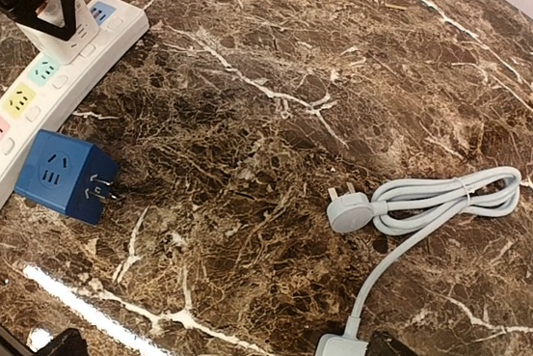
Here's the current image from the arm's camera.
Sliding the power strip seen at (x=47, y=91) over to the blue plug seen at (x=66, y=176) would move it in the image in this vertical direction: down.
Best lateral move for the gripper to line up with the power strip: left.
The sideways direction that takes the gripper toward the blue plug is left.
